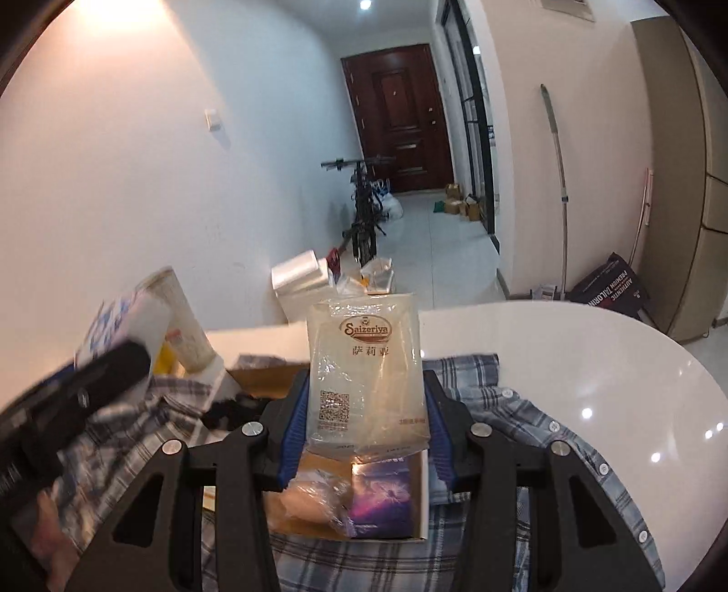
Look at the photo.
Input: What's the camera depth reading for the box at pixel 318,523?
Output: Around 17 cm.
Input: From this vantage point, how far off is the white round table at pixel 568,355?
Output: Around 28 cm.
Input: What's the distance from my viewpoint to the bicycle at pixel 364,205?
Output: Around 228 cm.
